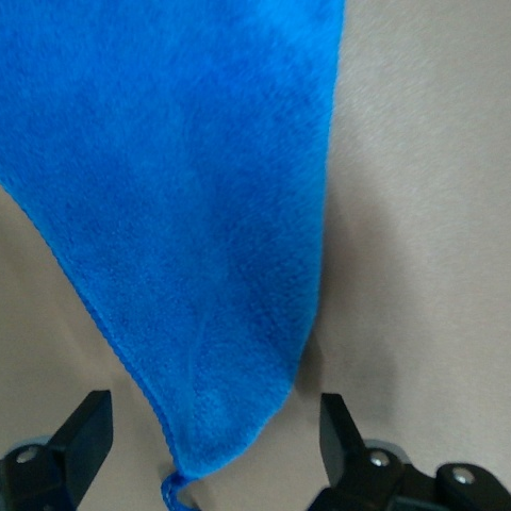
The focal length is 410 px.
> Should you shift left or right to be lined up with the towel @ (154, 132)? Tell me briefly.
Compared with the jaws, the towel @ (154, 132) is off to the left.
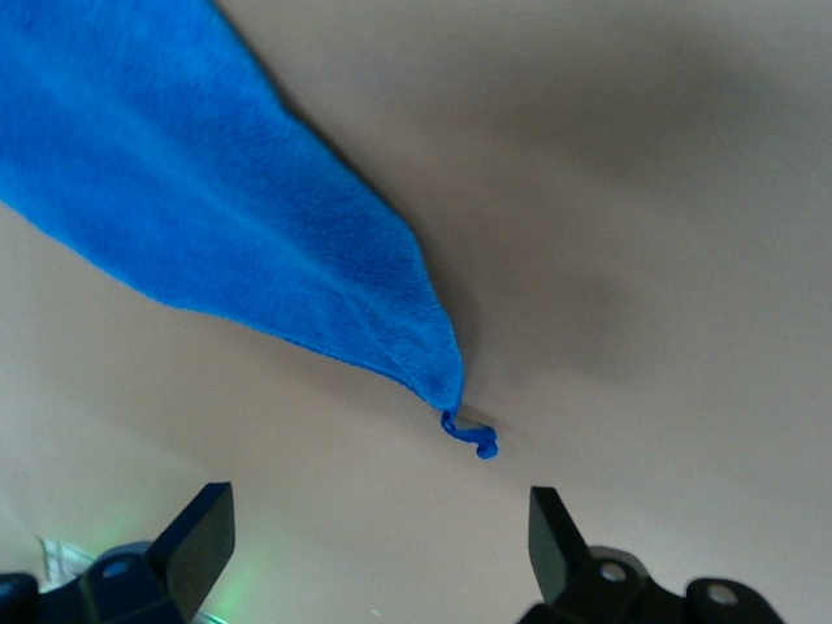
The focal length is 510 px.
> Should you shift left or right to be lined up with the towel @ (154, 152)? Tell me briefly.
Compared with the jaws, the towel @ (154, 152) is off to the left.
